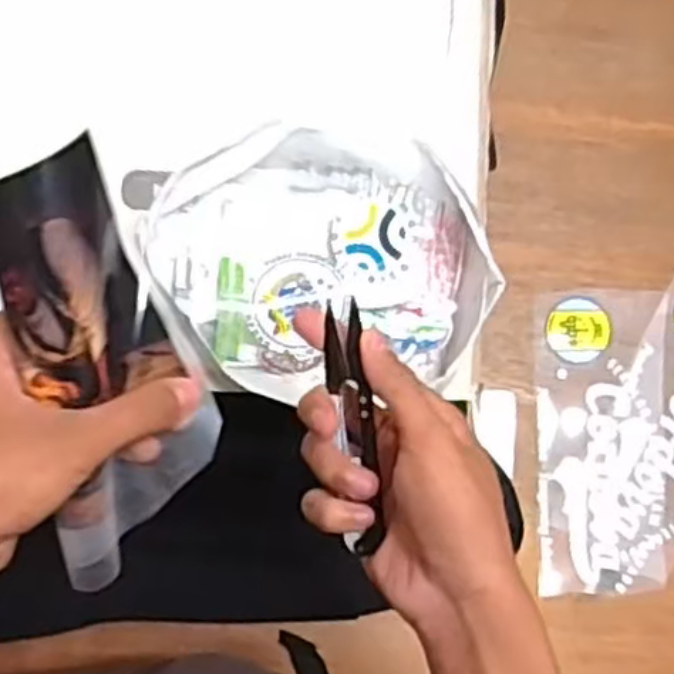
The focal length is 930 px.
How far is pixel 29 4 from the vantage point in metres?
0.596

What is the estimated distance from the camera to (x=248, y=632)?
2.296 feet

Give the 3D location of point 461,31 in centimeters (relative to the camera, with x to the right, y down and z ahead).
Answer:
(7.6, -18.5, 62.3)

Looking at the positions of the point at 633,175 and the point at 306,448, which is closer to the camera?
the point at 306,448

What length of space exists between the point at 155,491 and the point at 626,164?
0.550 m

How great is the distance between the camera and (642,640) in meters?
0.760

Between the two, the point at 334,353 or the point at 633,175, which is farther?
the point at 633,175

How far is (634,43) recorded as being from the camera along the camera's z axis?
829 mm

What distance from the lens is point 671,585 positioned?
0.764 m

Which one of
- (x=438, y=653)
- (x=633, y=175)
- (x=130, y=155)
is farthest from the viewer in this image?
(x=633, y=175)

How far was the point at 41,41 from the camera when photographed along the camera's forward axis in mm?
596

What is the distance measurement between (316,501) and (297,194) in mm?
209

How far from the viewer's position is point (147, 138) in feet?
1.987

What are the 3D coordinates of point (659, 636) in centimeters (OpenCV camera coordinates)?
(26.8, 25.2, 76.4)

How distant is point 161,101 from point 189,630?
1.266ft

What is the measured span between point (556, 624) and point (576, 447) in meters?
0.147

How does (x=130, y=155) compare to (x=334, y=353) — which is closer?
(x=334, y=353)

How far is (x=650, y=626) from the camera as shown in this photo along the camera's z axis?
762 millimetres

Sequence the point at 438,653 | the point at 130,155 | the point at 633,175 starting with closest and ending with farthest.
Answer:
1. the point at 438,653
2. the point at 130,155
3. the point at 633,175

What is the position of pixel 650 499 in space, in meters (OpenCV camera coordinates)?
(0.257, 0.137, 0.772)

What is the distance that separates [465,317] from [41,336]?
27.8cm

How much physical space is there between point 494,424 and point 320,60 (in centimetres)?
31.4

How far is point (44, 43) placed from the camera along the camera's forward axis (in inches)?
23.50
